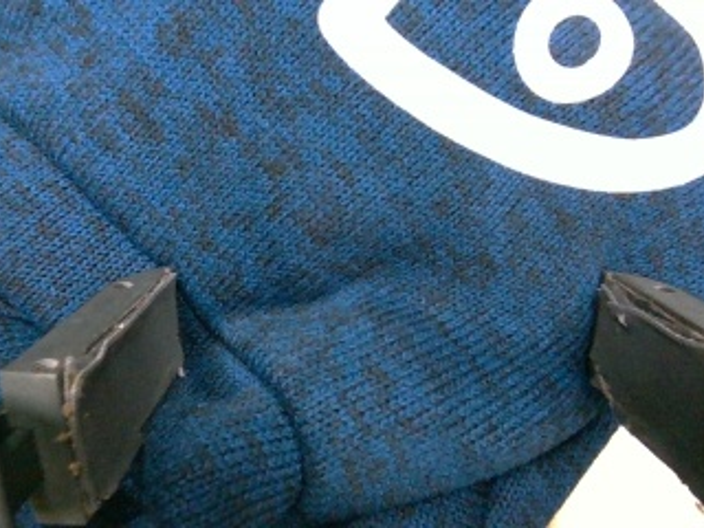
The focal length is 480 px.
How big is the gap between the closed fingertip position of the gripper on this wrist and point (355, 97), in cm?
4.6

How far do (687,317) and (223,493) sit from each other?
77mm

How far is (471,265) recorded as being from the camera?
0.314 ft

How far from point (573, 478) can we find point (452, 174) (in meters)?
0.066

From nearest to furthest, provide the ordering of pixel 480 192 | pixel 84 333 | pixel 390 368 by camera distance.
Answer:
pixel 84 333 < pixel 390 368 < pixel 480 192

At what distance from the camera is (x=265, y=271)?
11.0 cm

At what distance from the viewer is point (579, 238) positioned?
9.5 centimetres

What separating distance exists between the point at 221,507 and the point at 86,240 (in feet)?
0.185

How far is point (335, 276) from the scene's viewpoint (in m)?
0.111

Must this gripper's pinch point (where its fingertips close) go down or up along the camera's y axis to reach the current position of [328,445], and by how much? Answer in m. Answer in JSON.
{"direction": "down", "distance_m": 0.028}

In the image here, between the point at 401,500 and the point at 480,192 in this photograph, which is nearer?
the point at 401,500

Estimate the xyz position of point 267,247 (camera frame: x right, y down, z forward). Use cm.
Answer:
(-1.9, -0.4, 10.9)

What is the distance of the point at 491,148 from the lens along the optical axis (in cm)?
11.2

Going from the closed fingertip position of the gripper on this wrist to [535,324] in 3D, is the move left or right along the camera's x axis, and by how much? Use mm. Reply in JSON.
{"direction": "right", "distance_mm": 27}

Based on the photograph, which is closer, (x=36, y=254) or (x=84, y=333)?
(x=84, y=333)

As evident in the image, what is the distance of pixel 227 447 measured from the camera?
0.080 m

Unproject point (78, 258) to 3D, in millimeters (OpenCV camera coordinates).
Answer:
(-53, -1, 90)

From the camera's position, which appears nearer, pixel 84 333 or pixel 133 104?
pixel 84 333

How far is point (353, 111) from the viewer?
113 mm

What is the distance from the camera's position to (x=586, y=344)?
9.0 centimetres

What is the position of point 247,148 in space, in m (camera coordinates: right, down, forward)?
(-0.024, -0.027, 0.110)

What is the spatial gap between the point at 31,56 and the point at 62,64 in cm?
1.0

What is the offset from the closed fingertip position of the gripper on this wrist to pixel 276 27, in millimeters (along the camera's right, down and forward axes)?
(-25, -65, 5)

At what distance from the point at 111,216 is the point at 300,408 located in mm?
59

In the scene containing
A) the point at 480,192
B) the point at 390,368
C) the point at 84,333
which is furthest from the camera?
the point at 480,192

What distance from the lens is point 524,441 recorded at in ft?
0.279

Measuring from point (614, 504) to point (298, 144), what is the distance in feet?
0.324
